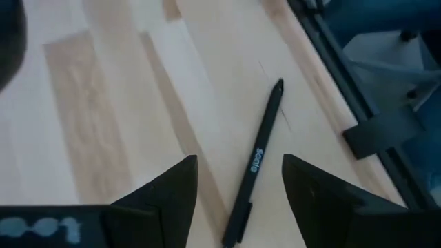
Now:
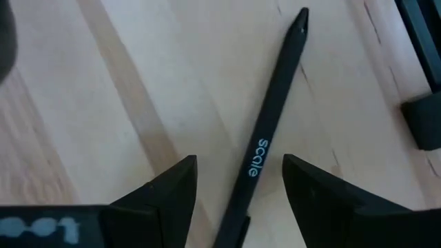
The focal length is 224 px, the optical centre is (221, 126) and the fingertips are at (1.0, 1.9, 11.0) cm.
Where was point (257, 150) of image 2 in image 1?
[256, 155]
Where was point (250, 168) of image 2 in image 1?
[251, 166]
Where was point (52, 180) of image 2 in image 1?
[120, 179]
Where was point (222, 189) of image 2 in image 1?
[234, 181]
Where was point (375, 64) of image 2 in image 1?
[324, 109]
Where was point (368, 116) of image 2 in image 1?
[324, 139]
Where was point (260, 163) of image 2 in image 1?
[258, 164]
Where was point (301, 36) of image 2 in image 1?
[279, 92]
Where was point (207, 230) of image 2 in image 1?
[222, 211]
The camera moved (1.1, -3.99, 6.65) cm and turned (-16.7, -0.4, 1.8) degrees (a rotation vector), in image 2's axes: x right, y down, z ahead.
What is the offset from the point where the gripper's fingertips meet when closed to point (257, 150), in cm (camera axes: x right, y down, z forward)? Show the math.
Same point in image 1: (256, 155)
Lens distortion: small
Corrected for the turn = (256, 155) rotated by (16.7, 0.4, -1.8) degrees = (258, 88)
Disparity in y = 88 - 150 = -62 px
Pixels from centre = 88 - 126 = -38 px
Depth = (focal length * move down - pixels from centre * move ahead) / disparity = (224 * (-3.99) - (-38) * 6.65) / (-62) = (-893.76 - (-252.7)) / (-62) = -641.06 / (-62) = 10.3 cm
Right of the camera = (x - centre x) * depth / focal length = (257 - 221) * 10.3 / 224 = 1.7 cm
Down from the camera = (y - centre y) * depth / focal length = (150 - 126) * 10.3 / 224 = 1.1 cm
From the fingertips = (right, down, depth) - fingertips = (1.7, 1.1, 10.3) - (1.0, 1.9, 11.0) = (0.7, -0.8, -0.7) cm
If I closed now, would that point be between the fingertips? yes
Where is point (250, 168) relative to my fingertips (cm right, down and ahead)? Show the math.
Same point in image 1: (251, 166)
Lens distortion: small
Corrected for the turn = (251, 166) rotated by (16.7, 0.4, -1.8) degrees = (253, 99)
Disparity in y = 99 - 168 = -69 px
Pixels from centre = 99 - 126 = -27 px
Depth = (focal length * move down - pixels from centre * move ahead) / disparity = (224 * (-3.99) - (-27) * 6.65) / (-69) = (-893.76 - (-179.55)) / (-69) = -714.21 / (-69) = 10.4 cm
Right of the camera = (x - centre x) * depth / focal length = (250 - 221) * 10.4 / 224 = 1.3 cm
Down from the camera = (y - centre y) * depth / focal length = (168 - 126) * 10.4 / 224 = 1.9 cm
From the fingertips = (right, down, depth) - fingertips = (1.3, 1.9, 10.4) - (1.0, 1.9, 11.0) = (0.3, 0.0, -0.6) cm
If I closed now, would that point be between the fingertips? yes
